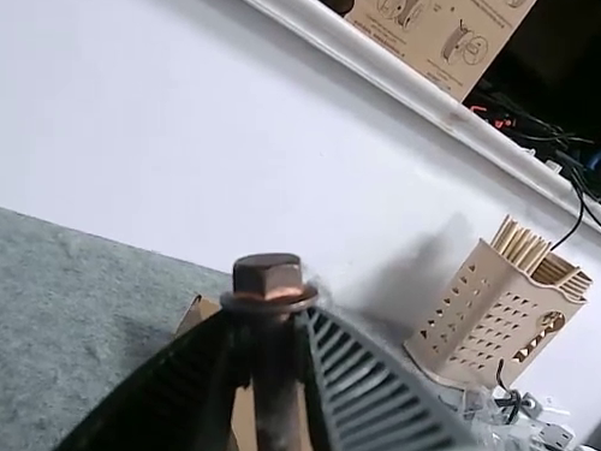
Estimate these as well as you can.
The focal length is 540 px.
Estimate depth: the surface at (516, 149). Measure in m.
About 0.594 m.

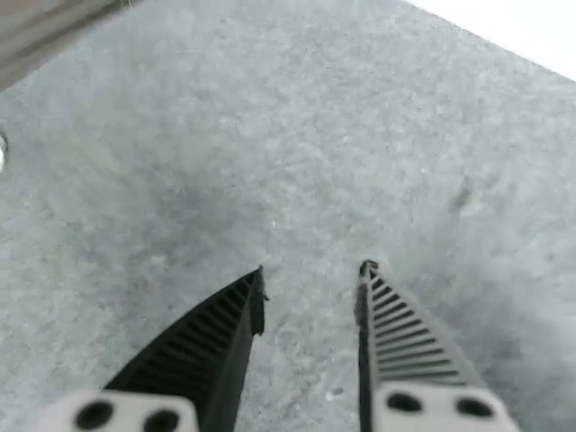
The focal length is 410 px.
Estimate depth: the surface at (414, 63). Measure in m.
About 0.418 m.

